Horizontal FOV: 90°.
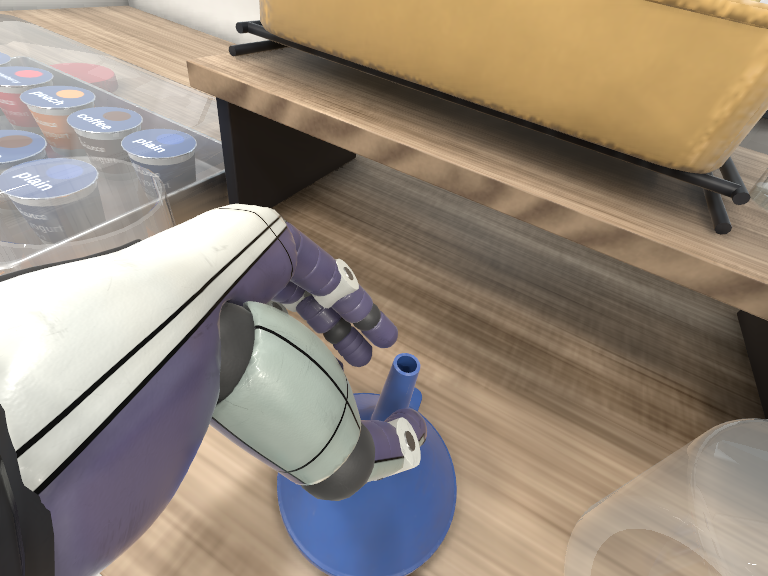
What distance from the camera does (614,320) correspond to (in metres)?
0.409

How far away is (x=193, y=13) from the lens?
936 millimetres

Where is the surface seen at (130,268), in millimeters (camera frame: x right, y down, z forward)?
(-44, -3, 67)

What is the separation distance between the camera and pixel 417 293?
38.9cm

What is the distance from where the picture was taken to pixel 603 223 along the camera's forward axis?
0.223 metres

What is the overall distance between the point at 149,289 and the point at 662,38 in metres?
0.259

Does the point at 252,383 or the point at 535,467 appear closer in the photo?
the point at 252,383

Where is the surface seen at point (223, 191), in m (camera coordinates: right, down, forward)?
(-0.175, -0.105, 0.422)

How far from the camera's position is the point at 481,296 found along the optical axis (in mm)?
402

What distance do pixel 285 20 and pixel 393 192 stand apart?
0.868ft

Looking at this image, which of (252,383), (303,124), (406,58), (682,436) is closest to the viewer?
(252,383)

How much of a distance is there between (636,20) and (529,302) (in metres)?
0.260

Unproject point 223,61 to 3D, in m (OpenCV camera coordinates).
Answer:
(-0.130, -0.184, 0.315)

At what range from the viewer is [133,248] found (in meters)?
0.080

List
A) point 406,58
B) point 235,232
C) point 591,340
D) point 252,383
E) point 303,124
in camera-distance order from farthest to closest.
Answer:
point 591,340, point 303,124, point 406,58, point 235,232, point 252,383

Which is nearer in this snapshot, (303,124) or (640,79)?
(640,79)

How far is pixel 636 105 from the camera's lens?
21.8cm

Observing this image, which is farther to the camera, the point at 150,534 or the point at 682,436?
the point at 682,436

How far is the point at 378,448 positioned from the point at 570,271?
1.377 feet

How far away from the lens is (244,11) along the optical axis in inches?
34.23

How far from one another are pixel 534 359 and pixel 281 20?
346 mm

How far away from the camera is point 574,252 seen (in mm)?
494

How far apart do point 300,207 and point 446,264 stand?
0.187m
